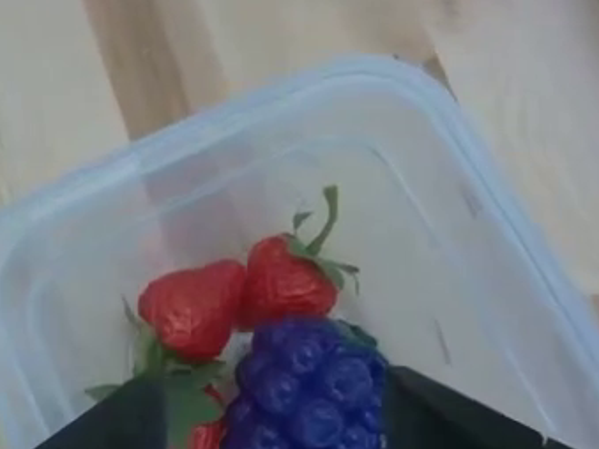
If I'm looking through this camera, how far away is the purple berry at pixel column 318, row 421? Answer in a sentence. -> The depth of the purple berry at pixel column 318, row 421 is 0.15 metres.
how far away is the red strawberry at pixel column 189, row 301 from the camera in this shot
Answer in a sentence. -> The z-distance from the camera to the red strawberry at pixel column 189, row 301 is 0.17 metres.
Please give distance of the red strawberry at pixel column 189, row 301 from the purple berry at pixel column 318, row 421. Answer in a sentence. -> A string stretched from the red strawberry at pixel column 189, row 301 to the purple berry at pixel column 318, row 421 would measure 0.05 metres.
